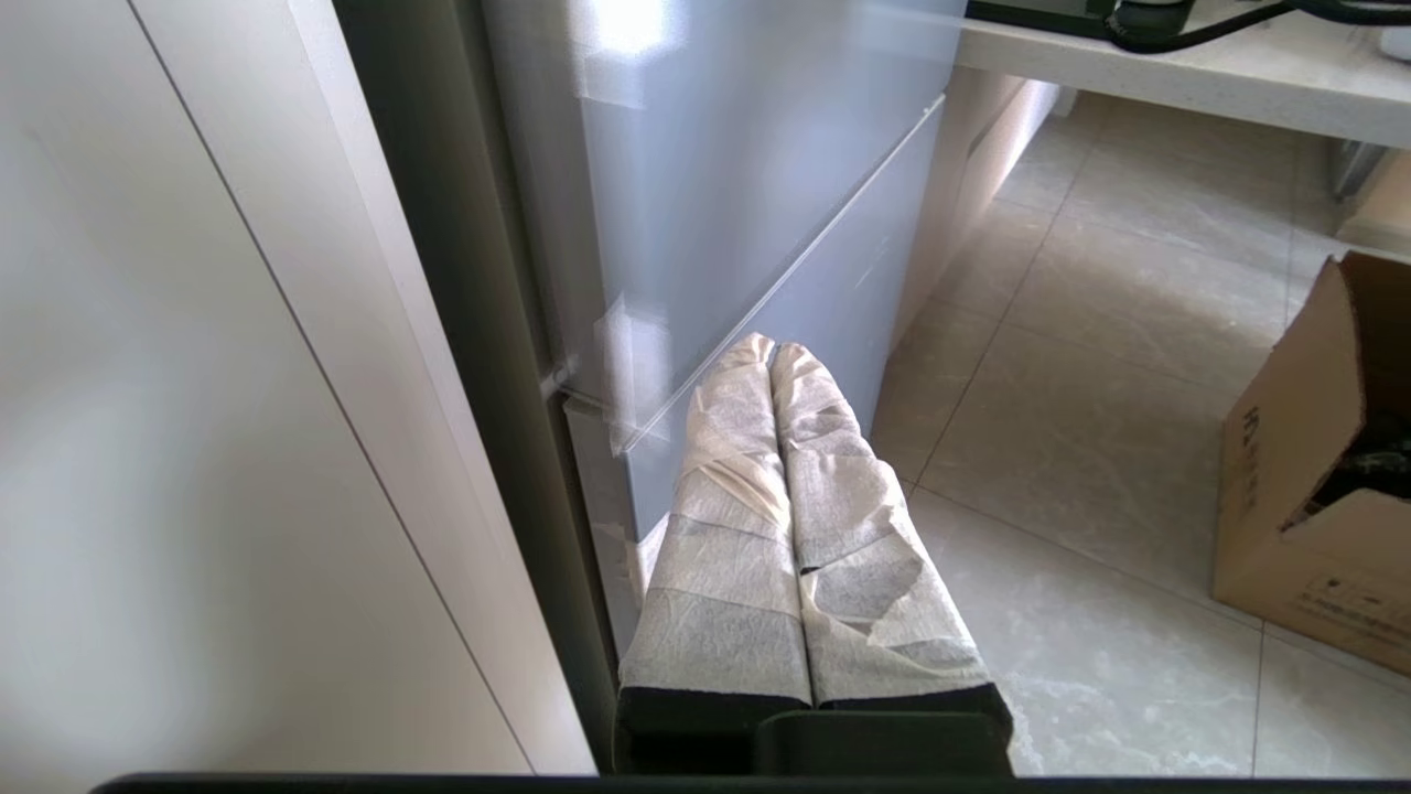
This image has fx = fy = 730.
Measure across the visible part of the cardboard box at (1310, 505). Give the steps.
Real span ≈ 60.7 cm
Opposite edges: (1310, 292), (1310, 636)
Apparent span = 636 - 292 = 344 px
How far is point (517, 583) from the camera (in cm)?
55.8
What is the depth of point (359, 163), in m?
0.306
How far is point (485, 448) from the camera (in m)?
0.508
